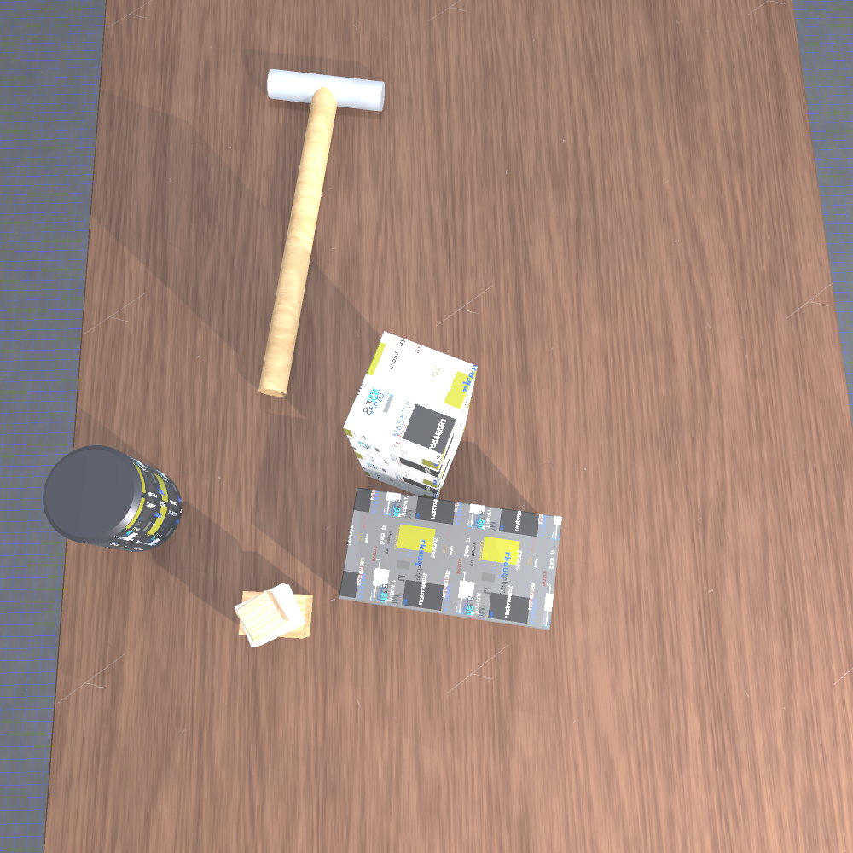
> Which is further into the scene, the hammer or the box seen at (410, 414)?
hammer
> Let's figure out how wide the can is. Measure in cm. Just the number.
7.0
> Based on this photo, what's the distance between the box seen at (410, 414) and the hammer seen at (306, 202), in cm? Just the number.
31.4
